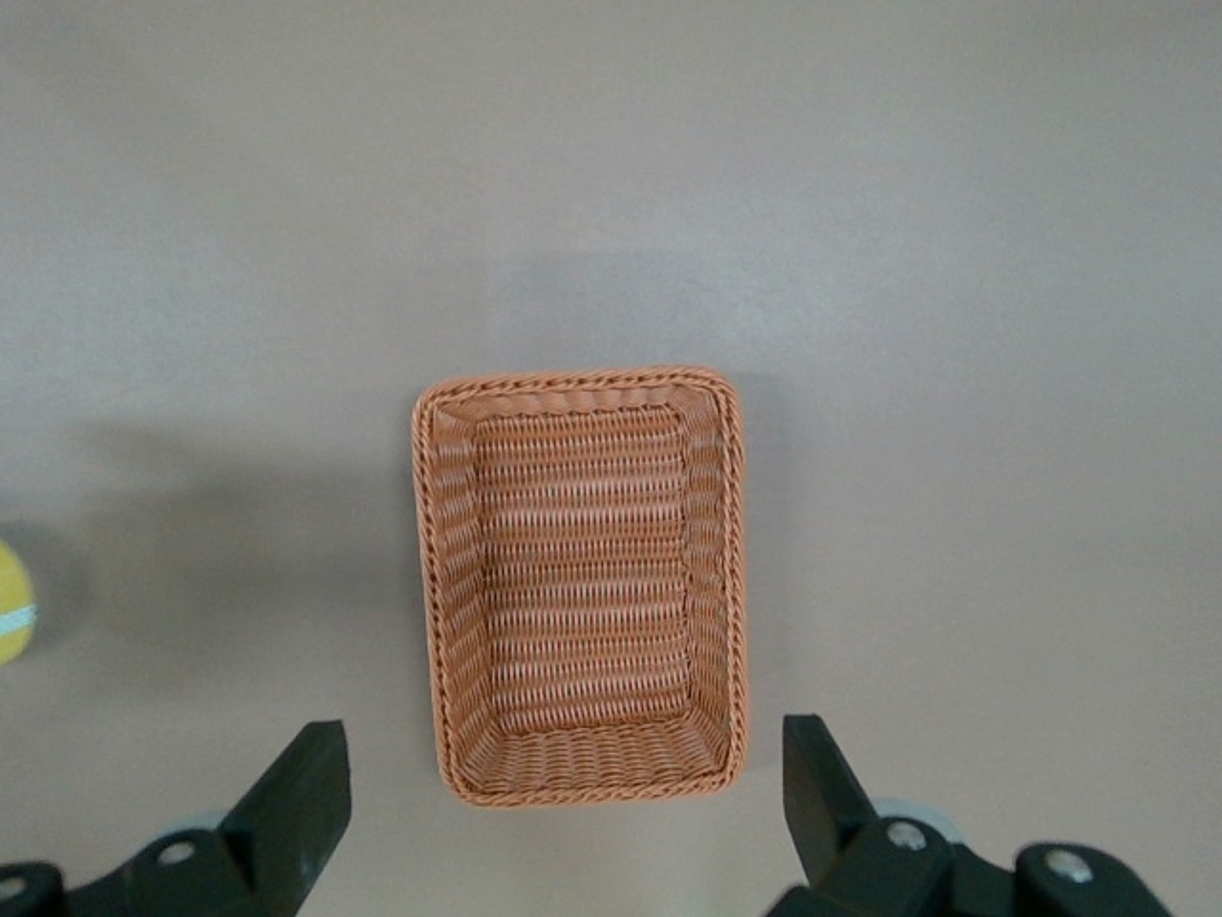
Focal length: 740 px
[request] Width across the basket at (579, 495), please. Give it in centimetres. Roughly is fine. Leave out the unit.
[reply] 24
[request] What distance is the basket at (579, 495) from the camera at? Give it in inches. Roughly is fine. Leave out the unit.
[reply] 24
